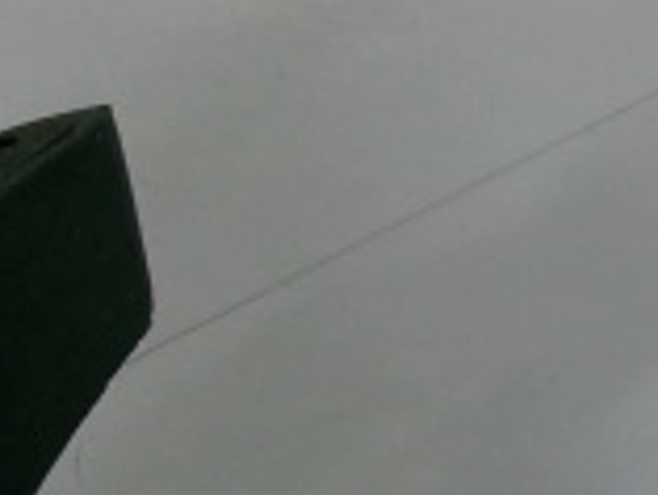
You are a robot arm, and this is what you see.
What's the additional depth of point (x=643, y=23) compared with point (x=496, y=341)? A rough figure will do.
3cm.

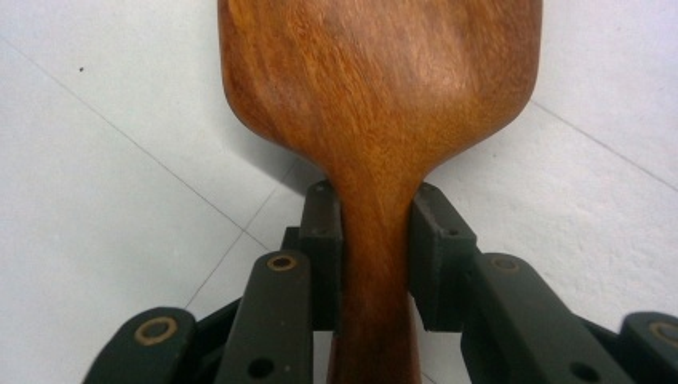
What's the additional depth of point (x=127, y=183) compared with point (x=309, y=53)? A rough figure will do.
6cm.

